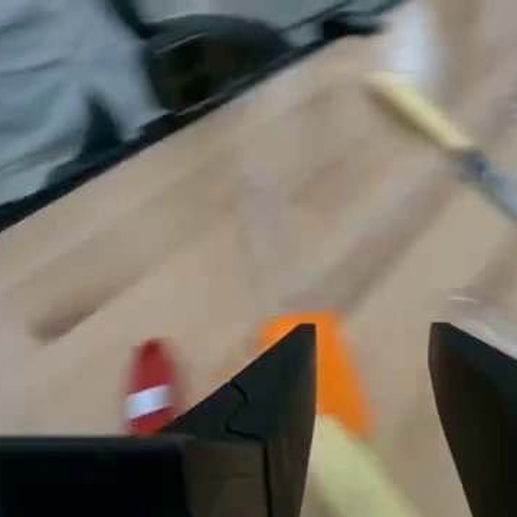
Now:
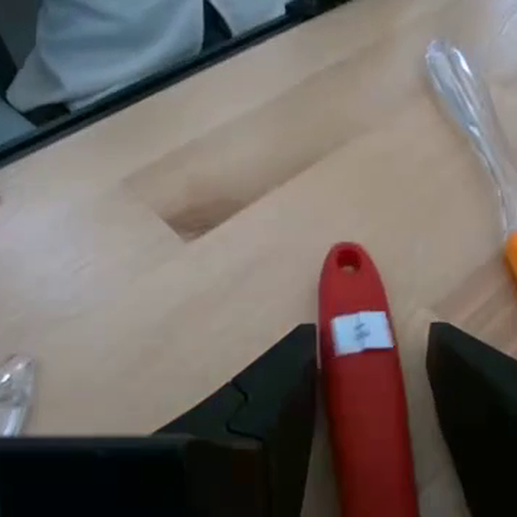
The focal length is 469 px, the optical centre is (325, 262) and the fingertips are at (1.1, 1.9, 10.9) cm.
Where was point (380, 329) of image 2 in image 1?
[163, 397]
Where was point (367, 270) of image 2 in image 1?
[162, 360]
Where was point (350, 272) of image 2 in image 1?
[151, 363]
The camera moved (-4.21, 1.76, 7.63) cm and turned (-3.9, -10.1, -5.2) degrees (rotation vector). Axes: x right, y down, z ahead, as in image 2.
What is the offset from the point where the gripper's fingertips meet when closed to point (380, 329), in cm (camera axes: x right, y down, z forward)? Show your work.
In image 1: (163, 397)
Lens distortion: small
With the camera's turn undone = (163, 397) rotated by (3.9, 10.1, 5.2) degrees = (243, 347)
Disparity in x = 243 - 380 = -137 px
Pixels from centre = 243 - 325 = -82 px
Depth = (focal length · move right - pixels from centre · move ahead) / disparity = (469 · (-4.21) - (-82) · 7.63) / (-137) = (-1974.49 - (-625.66)) / (-137) = -1348.83 / (-137) = 9.8 cm
Right of the camera = (x - centre x) · depth / focal length = (380 - 325) · 9.8 / 469 = 1.1 cm
Down from the camera = (y - centre y) · depth / focal length = (329 - 262) · 9.8 / 469 = 1.4 cm
From the fingertips = (right, down, depth) - fingertips = (1.1, 1.4, 9.8) - (1.1, 1.9, 10.9) = (0.0, -0.5, -1.1) cm
Between the fingers? yes
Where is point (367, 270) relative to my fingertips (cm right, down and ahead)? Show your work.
In image 1: (162, 360)
Lens distortion: small
With the camera's turn undone = (162, 360) rotated by (3.9, 10.1, 5.2) degrees = (245, 313)
Disparity in x = 245 - 367 = -122 px
Pixels from centre = 245 - 325 = -80 px
Depth = (focal length · move right - pixels from centre · move ahead) / disparity = (469 · (-4.21) - (-80) · 7.63) / (-122) = (-1974.49 - (-610.4)) / (-122) = -1364.09 / (-122) = 11.2 cm
Right of the camera = (x - centre x) · depth / focal length = (367 - 325) · 11.2 / 469 = 1.0 cm
Down from the camera = (y - centre y) · depth / focal length = (270 - 262) · 11.2 / 469 = 0.2 cm
From the fingertips = (right, down, depth) - fingertips = (1.0, 0.2, 11.2) - (1.1, 1.9, 10.9) = (-0.1, -1.7, 0.3) cm
Between the fingers? maybe
